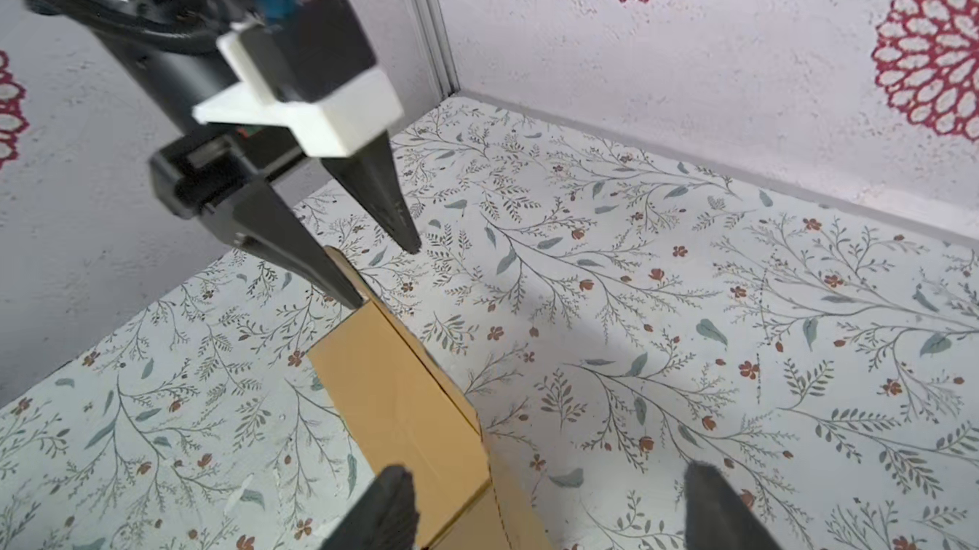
<question>What is the lateral distance, with direction, from the gripper tips to the box seen at (399, 393)? (Unit: centimeters)</question>
<answer>8.6 left</answer>
<question>Is the gripper going to be short of the box seen at (399, 393) even after moving 26 cm in the direction it points?</question>
<answer>No</answer>
